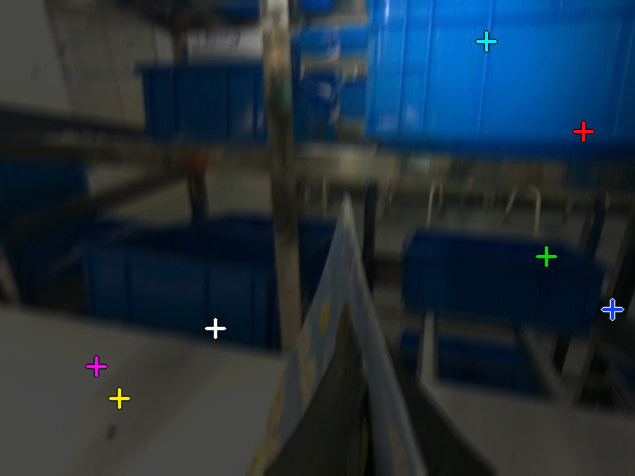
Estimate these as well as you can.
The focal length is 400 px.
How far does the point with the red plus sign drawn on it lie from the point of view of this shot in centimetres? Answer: 43.5 cm
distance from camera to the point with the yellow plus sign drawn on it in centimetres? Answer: 59.3 cm
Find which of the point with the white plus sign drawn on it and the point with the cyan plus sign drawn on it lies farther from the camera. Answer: The point with the white plus sign drawn on it
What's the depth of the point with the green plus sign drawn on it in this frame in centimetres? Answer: 118.6 cm
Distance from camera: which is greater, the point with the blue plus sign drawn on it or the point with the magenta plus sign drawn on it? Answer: The point with the blue plus sign drawn on it
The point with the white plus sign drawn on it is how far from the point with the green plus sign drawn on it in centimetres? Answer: 97.1 cm
